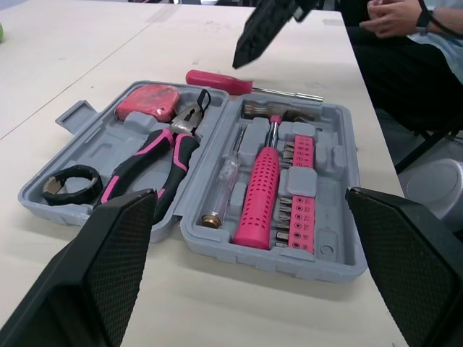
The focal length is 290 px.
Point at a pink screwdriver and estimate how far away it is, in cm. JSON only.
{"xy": [234, 86], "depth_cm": 34.9}
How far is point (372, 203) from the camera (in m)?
0.085
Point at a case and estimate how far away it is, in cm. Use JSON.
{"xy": [103, 141], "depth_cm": 27.2}
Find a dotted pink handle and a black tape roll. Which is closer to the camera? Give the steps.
Dotted pink handle: pixel (253, 233), depth ~ 18.4 cm
Black tape roll: pixel (85, 195), depth ~ 21.3 cm
Compare the depths: 18.4 < 21.3
Closer to the camera: dotted pink handle
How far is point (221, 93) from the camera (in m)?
0.323
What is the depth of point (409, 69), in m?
0.838
